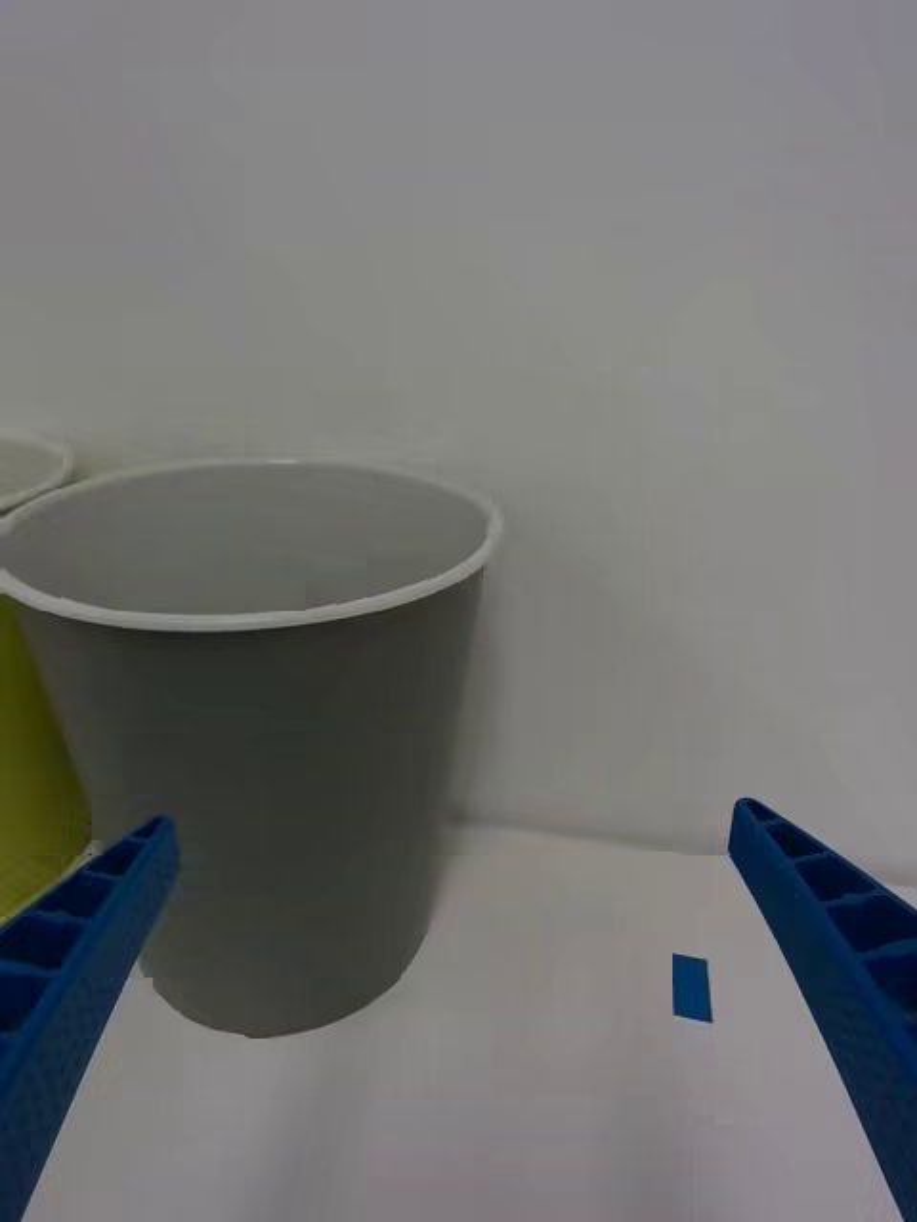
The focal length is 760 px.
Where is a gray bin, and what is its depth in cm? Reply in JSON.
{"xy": [285, 764], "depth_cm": 27.2}
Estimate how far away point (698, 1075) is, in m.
0.341
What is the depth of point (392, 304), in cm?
37.3
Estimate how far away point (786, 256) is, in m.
0.332
